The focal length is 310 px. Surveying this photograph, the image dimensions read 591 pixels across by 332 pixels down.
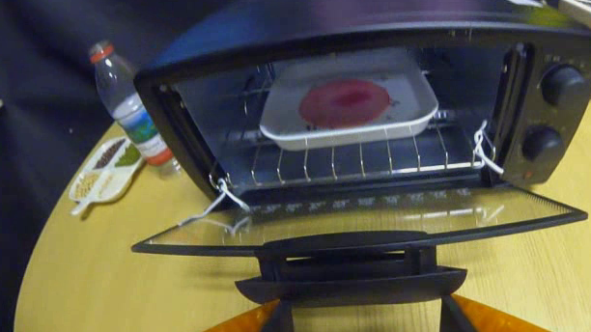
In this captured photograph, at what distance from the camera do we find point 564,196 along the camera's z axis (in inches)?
8.90

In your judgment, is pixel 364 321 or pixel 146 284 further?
pixel 146 284

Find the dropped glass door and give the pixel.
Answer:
(357, 217)

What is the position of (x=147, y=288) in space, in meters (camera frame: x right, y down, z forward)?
(-0.176, 0.152, 0.295)

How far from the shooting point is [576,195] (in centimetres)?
22.1

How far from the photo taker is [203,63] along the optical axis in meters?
0.184

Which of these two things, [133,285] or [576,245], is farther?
[133,285]

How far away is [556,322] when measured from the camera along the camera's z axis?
147 mm

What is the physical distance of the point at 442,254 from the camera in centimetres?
23.8

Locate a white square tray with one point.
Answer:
(407,116)

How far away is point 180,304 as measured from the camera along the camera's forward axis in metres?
0.270

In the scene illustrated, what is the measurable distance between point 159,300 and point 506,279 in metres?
0.337

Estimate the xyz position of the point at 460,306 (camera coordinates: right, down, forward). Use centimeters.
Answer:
(7.2, 7.6, 11.5)

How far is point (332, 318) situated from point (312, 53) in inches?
8.92

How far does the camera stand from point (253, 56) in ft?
0.576

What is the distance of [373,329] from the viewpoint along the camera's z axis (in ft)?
0.682

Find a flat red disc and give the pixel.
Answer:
(344, 103)

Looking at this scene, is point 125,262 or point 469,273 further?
point 125,262

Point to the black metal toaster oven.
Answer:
(560, 96)

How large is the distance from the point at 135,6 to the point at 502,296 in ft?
2.804

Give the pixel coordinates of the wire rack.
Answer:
[338, 159]

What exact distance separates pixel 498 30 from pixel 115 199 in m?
0.522
